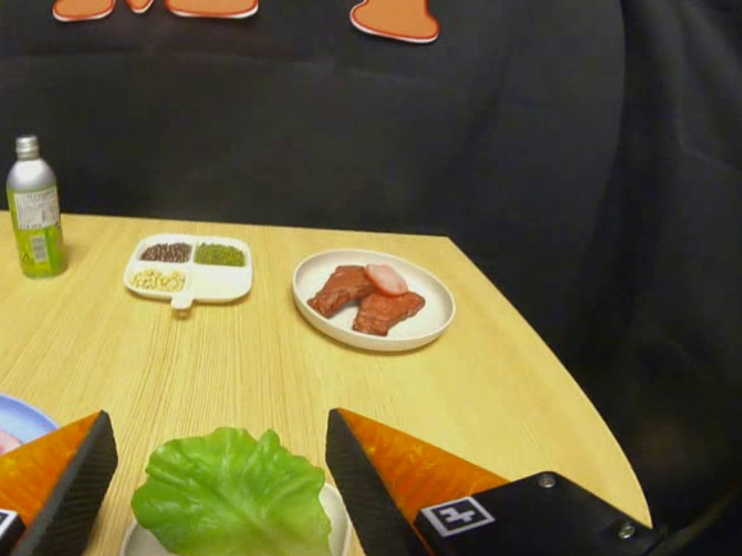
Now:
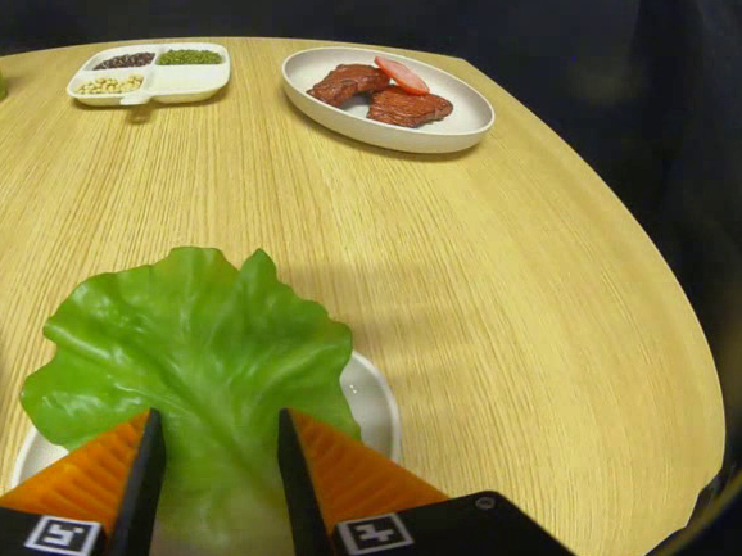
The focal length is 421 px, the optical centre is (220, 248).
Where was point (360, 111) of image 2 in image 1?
[349, 315]
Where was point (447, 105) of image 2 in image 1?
[419, 302]
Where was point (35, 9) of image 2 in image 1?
[86, 172]
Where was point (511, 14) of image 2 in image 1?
[493, 188]
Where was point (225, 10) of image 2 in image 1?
[248, 196]
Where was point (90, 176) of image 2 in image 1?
[150, 362]
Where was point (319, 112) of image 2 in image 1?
[317, 321]
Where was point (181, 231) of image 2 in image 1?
[219, 413]
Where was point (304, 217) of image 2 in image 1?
[301, 405]
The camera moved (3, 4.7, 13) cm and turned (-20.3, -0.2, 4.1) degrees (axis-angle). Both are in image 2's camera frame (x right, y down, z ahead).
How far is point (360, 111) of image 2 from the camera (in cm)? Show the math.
Match in image 1: (349, 315)
Lens distortion: too large to triangulate
Depth: about 35.5 cm
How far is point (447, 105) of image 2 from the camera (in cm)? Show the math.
Match in image 1: (419, 302)
Lens distortion: too large to triangulate
Depth: about 34.5 cm
